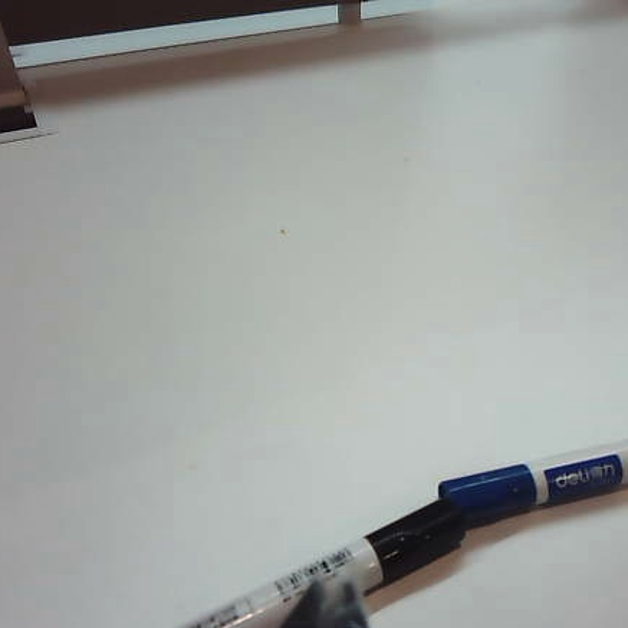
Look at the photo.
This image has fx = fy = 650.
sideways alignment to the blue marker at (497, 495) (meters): 0.04 right
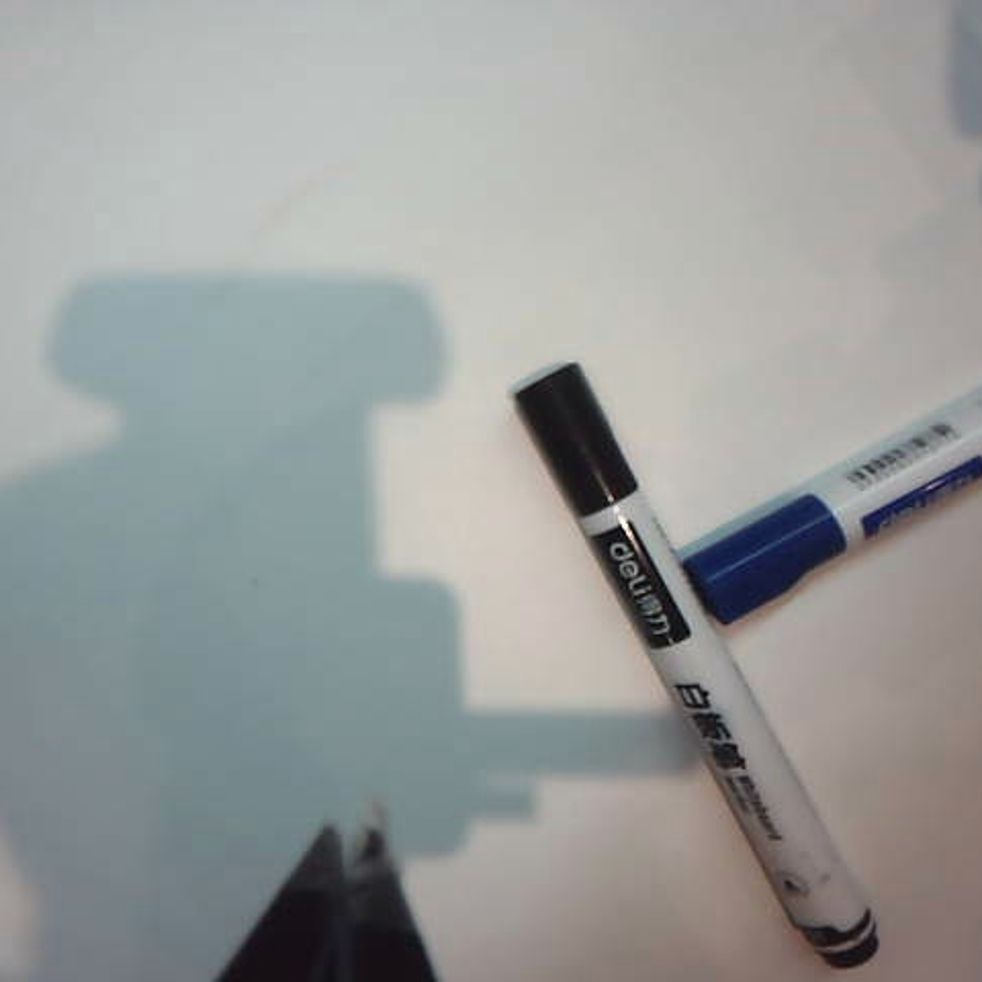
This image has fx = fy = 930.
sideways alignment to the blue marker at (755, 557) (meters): 0.07 right
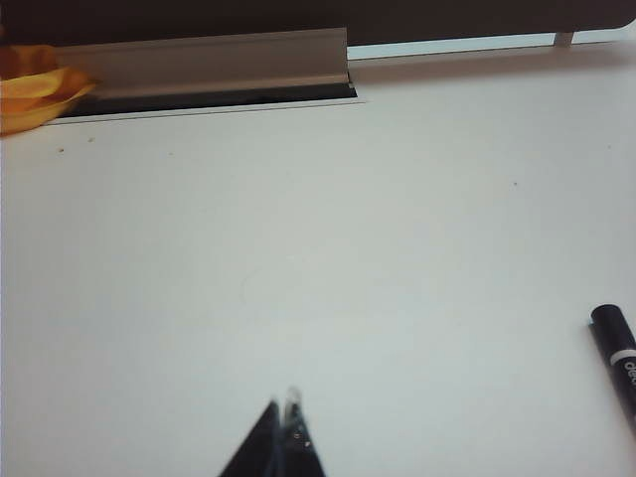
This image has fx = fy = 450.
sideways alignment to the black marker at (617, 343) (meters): 0.15 right
